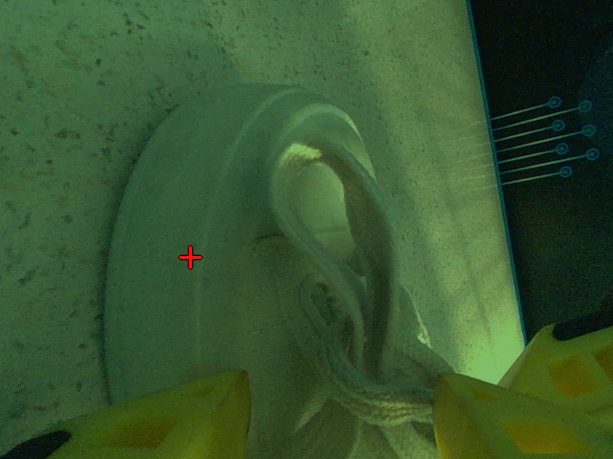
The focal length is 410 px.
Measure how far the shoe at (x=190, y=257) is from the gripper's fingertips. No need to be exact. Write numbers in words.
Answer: Five centimetres.
